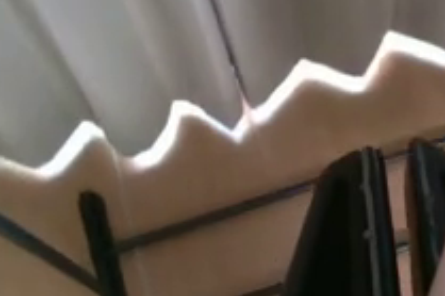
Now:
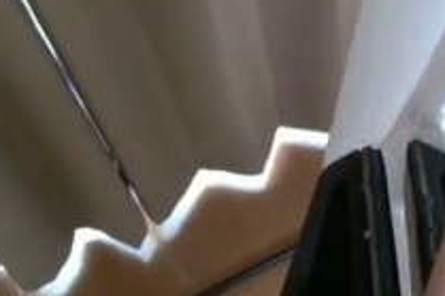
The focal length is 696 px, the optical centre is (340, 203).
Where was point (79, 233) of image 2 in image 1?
[177, 105]
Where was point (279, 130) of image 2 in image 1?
[389, 37]
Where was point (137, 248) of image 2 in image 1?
[230, 128]
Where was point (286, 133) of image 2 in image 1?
[395, 40]
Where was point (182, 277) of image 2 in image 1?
[271, 166]
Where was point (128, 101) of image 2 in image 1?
out of view
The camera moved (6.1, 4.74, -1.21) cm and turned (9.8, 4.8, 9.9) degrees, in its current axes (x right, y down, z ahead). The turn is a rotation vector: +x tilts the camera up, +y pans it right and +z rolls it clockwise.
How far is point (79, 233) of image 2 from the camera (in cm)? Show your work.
Same point in image 1: (177, 105)
Lens distortion: small
With the camera's turn undone = (177, 105) rotated by (-9.8, -4.8, -9.9) degrees = (111, 258)
Parallax in x = 111 − 79 = 32 px
Pixels from centre = 111 − 340 = -229 px
Depth = (focal length × move right − pixels from centre × move ahead) ÷ parallax = (696 × 6.1 − (-229) × (-1.21)) ÷ 32 = (4245.6 − 277.09) ÷ 32 = 3968.51 ÷ 32 = 124.0 cm
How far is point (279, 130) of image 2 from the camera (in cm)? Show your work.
Same point in image 1: (389, 37)
Lens distortion: small
With the camera's turn undone = (389, 37) rotated by (-9.8, -4.8, -9.9) degrees = (312, 158)
Parallax in x = 312 − 279 = 33 px
Pixels from centre = 312 − 340 = -28 px
Depth = (focal length × move right − pixels from centre × move ahead) ÷ parallax = (696 × 6.1 − (-28) × (-1.21)) ÷ 33 = (4245.6 − 33.88) ÷ 33 = 4211.72 ÷ 33 = 127.6 cm
